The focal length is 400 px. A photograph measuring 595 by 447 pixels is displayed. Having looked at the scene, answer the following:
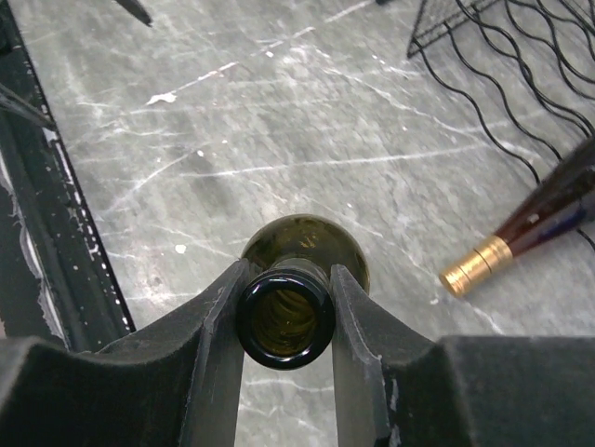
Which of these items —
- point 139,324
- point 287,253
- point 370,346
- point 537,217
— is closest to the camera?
point 370,346

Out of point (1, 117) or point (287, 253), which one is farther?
point (1, 117)

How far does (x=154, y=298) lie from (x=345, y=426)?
1.177 ft

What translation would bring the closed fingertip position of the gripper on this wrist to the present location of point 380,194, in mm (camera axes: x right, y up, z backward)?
(91, 49, -277)

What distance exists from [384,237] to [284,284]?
1.033 feet

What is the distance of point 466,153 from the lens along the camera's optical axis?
1.418 ft

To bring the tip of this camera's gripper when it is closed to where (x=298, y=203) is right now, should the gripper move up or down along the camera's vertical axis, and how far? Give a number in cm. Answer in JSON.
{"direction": "up", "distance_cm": 3.9}

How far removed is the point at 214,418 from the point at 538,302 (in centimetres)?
40.1

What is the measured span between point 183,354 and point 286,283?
0.05m

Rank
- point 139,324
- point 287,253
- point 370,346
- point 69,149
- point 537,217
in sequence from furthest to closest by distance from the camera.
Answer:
point 69,149 > point 139,324 > point 537,217 > point 287,253 > point 370,346

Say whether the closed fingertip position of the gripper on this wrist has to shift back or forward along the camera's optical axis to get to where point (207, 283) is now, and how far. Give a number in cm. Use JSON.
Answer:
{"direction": "forward", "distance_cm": 26.5}

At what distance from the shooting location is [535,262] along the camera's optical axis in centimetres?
40.4

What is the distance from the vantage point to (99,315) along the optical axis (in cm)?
41.1

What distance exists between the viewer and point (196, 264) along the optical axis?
1.374ft

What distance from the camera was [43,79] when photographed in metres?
0.47

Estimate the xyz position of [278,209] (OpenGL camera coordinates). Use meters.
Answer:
(-0.020, 0.015, -0.428)

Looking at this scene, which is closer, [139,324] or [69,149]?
[139,324]

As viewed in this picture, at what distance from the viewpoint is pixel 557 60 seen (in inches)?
17.66

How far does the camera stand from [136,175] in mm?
443

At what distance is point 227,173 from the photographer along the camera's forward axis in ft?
1.44

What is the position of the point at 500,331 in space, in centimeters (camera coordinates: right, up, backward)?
(20.0, -10.6, -39.1)

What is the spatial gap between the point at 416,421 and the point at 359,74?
0.46 m

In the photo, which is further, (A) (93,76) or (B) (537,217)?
(A) (93,76)

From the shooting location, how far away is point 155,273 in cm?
41.9

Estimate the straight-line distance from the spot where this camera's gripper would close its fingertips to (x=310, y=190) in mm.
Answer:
287

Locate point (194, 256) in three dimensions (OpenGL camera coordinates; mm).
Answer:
(-106, -34, -421)

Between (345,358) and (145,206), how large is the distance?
1.281 feet
